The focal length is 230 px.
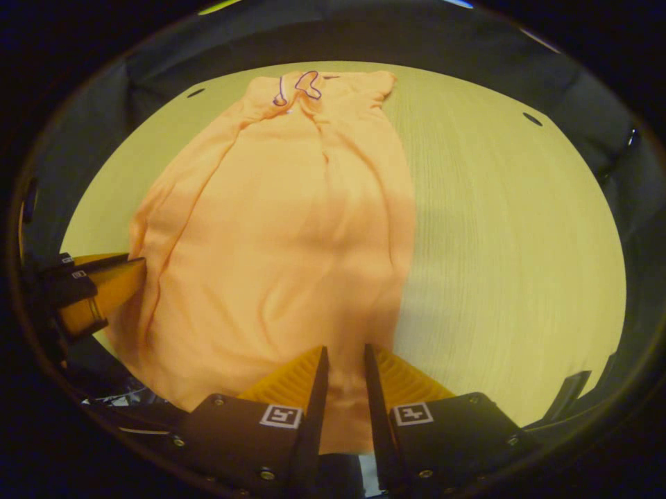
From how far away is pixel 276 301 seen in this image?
137 millimetres

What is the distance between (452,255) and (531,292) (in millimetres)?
83

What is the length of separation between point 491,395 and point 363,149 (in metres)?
0.254

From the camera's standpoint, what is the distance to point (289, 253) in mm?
149

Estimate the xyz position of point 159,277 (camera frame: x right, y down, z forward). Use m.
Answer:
(-0.150, 0.026, 0.148)

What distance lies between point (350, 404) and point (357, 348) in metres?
0.045

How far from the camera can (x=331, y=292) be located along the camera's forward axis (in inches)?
5.39

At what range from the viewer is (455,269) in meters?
0.139

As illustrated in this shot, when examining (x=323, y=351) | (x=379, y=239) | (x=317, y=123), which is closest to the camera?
(x=323, y=351)

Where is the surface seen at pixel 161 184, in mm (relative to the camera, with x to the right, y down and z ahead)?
(-190, -83, 181)

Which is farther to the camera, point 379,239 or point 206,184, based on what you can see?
point 206,184

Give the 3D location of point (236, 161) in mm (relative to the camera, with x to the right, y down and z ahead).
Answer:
(-95, -98, 189)

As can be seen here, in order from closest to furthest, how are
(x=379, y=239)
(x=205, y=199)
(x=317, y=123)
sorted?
1. (x=379, y=239)
2. (x=205, y=199)
3. (x=317, y=123)

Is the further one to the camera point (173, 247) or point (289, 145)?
point (289, 145)

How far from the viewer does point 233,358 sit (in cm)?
12.3

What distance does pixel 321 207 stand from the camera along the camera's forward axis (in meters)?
0.160

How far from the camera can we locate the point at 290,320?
5.19 inches

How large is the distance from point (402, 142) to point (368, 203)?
103 mm

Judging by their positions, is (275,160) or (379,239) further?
(275,160)

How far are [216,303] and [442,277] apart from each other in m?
0.159

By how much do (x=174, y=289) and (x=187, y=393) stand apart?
0.098 m

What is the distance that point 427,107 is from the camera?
23.3 centimetres

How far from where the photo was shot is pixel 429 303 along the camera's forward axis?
132 mm
